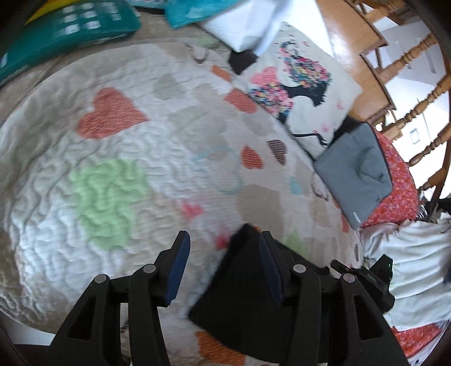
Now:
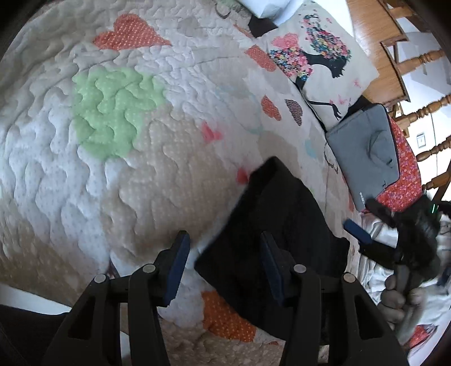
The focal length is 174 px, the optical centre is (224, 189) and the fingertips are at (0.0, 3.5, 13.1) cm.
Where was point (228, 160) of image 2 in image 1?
[208, 231]
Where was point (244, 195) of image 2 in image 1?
[222, 260]
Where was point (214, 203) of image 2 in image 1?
[197, 271]
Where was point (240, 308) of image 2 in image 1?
[229, 341]
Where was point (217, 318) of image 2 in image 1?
[210, 349]
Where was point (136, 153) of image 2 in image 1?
[133, 242]
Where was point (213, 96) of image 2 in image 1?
[191, 168]
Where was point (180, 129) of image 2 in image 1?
[165, 214]
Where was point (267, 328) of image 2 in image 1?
[256, 354]
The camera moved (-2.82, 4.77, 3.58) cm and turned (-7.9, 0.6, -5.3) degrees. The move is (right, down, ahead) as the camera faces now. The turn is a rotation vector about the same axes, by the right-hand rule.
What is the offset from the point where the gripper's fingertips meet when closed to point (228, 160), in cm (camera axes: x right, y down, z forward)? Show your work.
Match in image 1: (208, 231)
Lens distortion: small
Corrected for the turn = (208, 231) rotated by (7.9, -0.6, 5.3) degrees = (204, 205)
Disparity in y = 205 - 160 = 45 px
Pixels from centre = 205 - 189 = 16 px
Depth = (focal length * move down - pixels from centre * move ahead) / disparity = (174 * 4.77 - 16 * 3.58) / 45 = (829.98 - 57.28) / 45 = 772.7 / 45 = 17.2 cm
Right of the camera = (x - centre x) * depth / focal length = (228 - 224) * 17.2 / 174 = 0.4 cm
Down from the camera = (y - centre y) * depth / focal length = (160 - 189) * 17.2 / 174 = -2.9 cm
Offset = (right, down, depth) - fingertips = (0.4, -2.9, 17.2) - (0.0, 3.5, 13.1) = (0.4, -6.4, 4.1) cm
Between the fingers? no
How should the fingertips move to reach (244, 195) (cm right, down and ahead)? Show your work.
Match in image 1: (222, 260)
Lens distortion: too large to triangulate
Depth by eye: about 16.2 cm
Right of the camera = (x - centre x) * depth / focal length = (244 - 224) * 16.2 / 174 = 1.9 cm
Down from the camera = (y - centre y) * depth / focal length = (195 - 189) * 16.2 / 174 = 0.6 cm
Offset = (right, down, depth) - fingertips = (1.9, 0.6, 16.2) - (0.0, 3.5, 13.1) = (1.9, -2.9, 3.1) cm
Between the fingers? no
